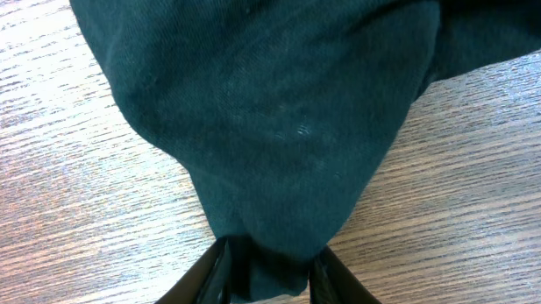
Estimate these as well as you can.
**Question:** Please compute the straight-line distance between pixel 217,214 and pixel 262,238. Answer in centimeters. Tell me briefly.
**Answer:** The distance separating pixel 217,214 and pixel 262,238 is roughly 1.7 centimeters.

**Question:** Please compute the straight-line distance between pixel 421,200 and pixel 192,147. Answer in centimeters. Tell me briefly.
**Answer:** The distance separating pixel 421,200 and pixel 192,147 is roughly 7.6 centimeters.

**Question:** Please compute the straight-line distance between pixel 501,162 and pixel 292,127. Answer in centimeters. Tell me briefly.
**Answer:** The distance separating pixel 501,162 and pixel 292,127 is roughly 7.1 centimeters.

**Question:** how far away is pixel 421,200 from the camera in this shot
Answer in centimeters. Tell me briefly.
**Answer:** Along the camera's viewing axis, pixel 421,200 is 9.5 centimeters out.

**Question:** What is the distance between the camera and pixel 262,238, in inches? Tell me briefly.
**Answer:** The estimated depth of pixel 262,238 from the camera is 3.5 inches.

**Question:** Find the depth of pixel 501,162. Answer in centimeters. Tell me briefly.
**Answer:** From the lens, pixel 501,162 is about 9.2 centimeters away.

